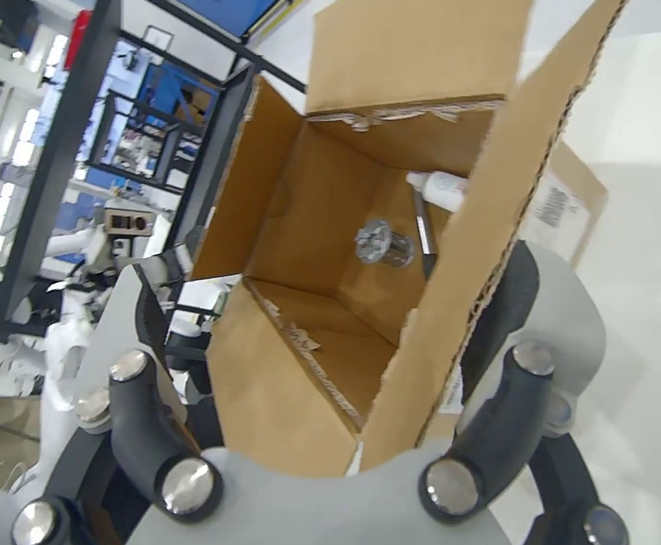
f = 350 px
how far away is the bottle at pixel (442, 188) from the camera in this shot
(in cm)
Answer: Approx. 37.7 cm
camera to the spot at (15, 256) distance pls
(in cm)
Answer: Approx. 72.4 cm
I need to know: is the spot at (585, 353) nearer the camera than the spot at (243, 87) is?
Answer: Yes
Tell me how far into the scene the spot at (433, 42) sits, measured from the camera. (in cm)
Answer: Approx. 23.9 cm
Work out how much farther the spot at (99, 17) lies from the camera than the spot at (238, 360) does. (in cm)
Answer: Approx. 24.1 cm
